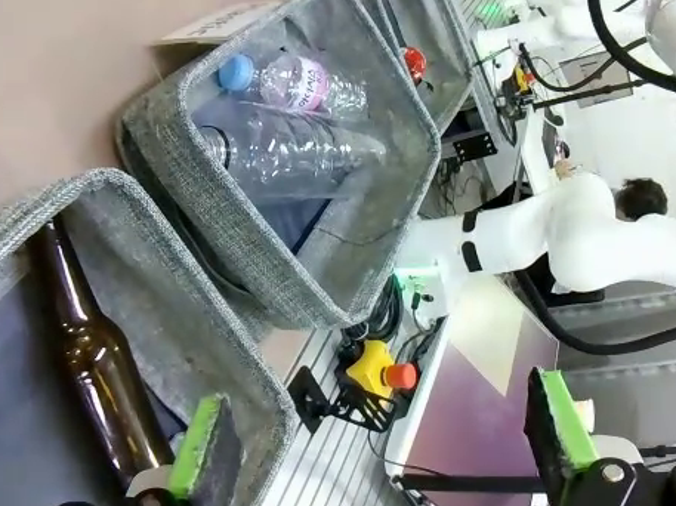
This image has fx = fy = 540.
Prompt: Is the spot at pixel <487, 256> less than 17in away from where the picture was taken?
A. Yes
B. No
Response: B.

Prompt: Is the spot at pixel <577, 432> less than 9in away from where the picture was taken?
A. Yes
B. No
Response: A.

Prompt: Is the spot at pixel <0, 380> less than 5in away from where the picture was taken?
A. No
B. Yes
Response: A.

Prompt: Is the spot at pixel <170, 0> less than 20in away from where the picture was taken?
A. Yes
B. No
Response: A.

Prompt: Is the spot at pixel <673, 450> less than 80in away from where the picture was taken?
A. Yes
B. No
Response: A.

Prompt: Is the spot at pixel <552, 132> less than 210in away from where the picture was taken?
A. No
B. Yes
Response: B.

Prompt: Can you measure the spot at pixel <170, 0> to the spot at pixel <577, 432>?
A. 64.1in
B. 41.9in
C. 27.4in
D. 17.9in
Response: D.

